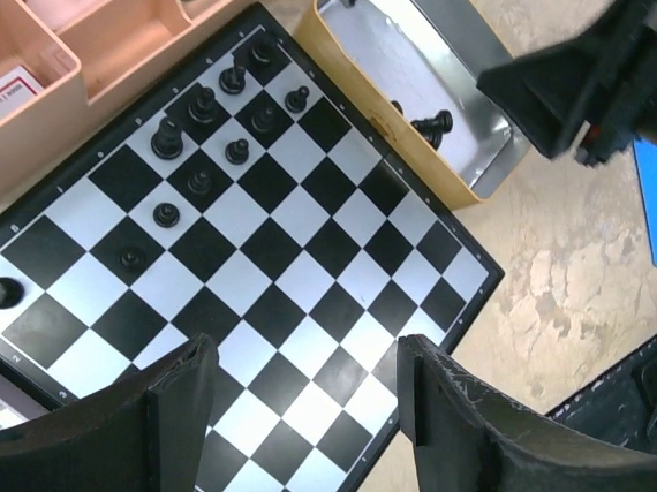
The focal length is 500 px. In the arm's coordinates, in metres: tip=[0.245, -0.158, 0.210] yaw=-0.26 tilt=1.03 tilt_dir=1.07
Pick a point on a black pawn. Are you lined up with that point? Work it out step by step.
Black pawn: at (0, 292)
Spot straight below the gripper: (218, 340)
Offset right in the picture ≈ -0.115 m
Offset up in the picture ≈ 0.024 m
Picture right, in the arm's axes = (cos(yaw), sin(yaw)) = (cos(-0.26), sin(-0.26)) = (0.966, -0.257)
Picture up, in the arm's axes = (-sin(yaw), cos(yaw)) = (0.257, 0.966)
Move = offset right · picture right + offset up · picture up = -0.115 · (0.966, -0.257) + 0.024 · (0.257, 0.966) = (-0.105, 0.053) m
Target = tip + move = (0.245, -0.158) + (-0.105, 0.053) = (0.140, -0.105) m
Distance to move = √((-0.105)² + 0.053²) = 0.118 m
Lined up (within 0.02 m)? 0.118 ≥ 0.02, so no
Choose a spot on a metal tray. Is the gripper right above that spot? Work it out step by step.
Metal tray: at (415, 35)
Spot straight below the gripper: (218, 340)
Offset right in the picture ≈ 0.151 m
Offset up in the picture ≈ 0.251 m
Picture right, in the arm's axes = (cos(yaw), sin(yaw)) = (cos(-0.26), sin(-0.26)) = (0.966, -0.257)
Picture up, in the arm's axes = (-sin(yaw), cos(yaw)) = (0.257, 0.966)
Move = offset right · picture right + offset up · picture up = 0.151 · (0.966, -0.257) + 0.251 · (0.257, 0.966) = (0.210, 0.204) m
Target = tip + move = (0.245, -0.158) + (0.210, 0.204) = (0.455, 0.046) m
Distance to move = √(0.210² + 0.204²) = 0.293 m
Lined up (within 0.02 m)? 0.293 ≥ 0.02, so no
